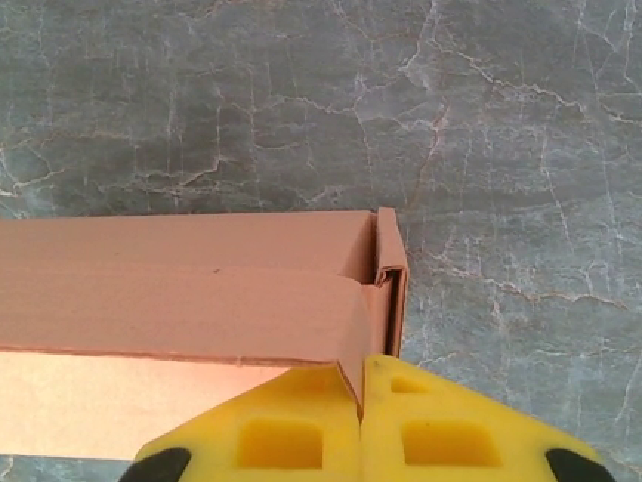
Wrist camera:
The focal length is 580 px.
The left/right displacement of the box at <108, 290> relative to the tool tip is 4.4 centimeters left.
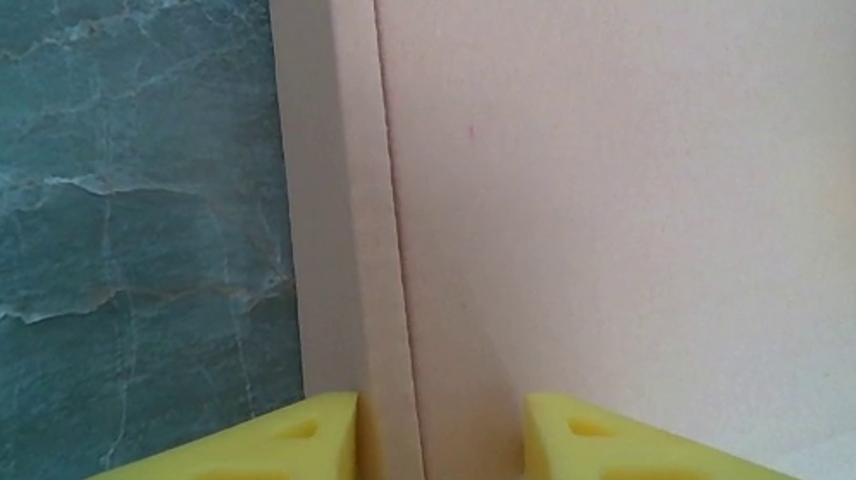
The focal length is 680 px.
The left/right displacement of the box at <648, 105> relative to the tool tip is 3.4 centimeters right.
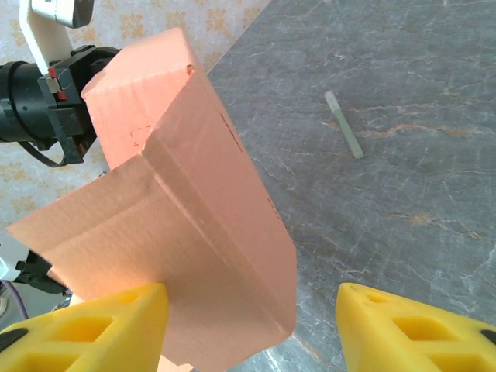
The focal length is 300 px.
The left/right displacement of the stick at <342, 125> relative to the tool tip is 11.7 centimeters right.
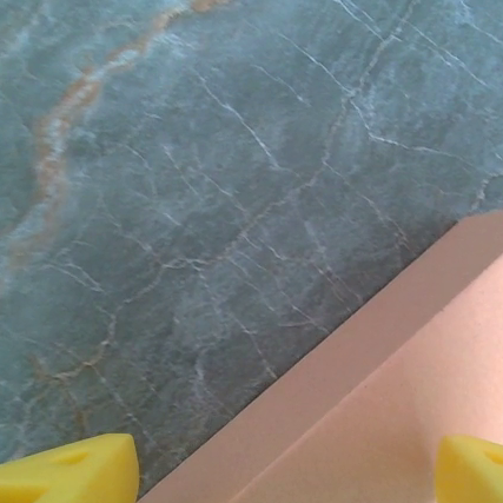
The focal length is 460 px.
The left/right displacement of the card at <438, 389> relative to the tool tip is 3.2 centimeters right.
